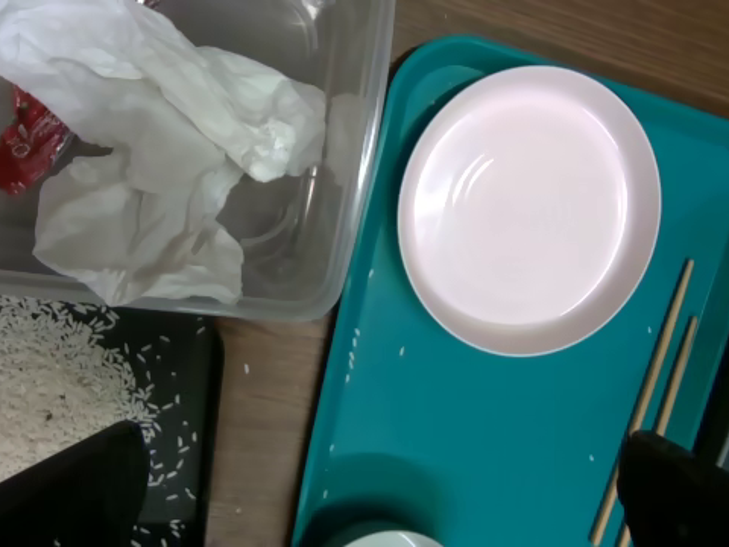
**Question:** Could you estimate how far the spot at pixel (280,379) is from the camera?
**Answer:** The camera is 326 mm from the spot at pixel (280,379).

**Question:** Give the pixel coordinates of a crumpled wrapper. If it isn't there, say "not visible".
**Answer:** (158,137)

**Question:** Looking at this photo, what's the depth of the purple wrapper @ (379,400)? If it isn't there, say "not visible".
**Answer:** not visible

**Question:** Work out which of the spot at pixel (0,32) and the spot at pixel (703,35) is closer to the camera.
**Answer:** The spot at pixel (0,32), by the look of it.

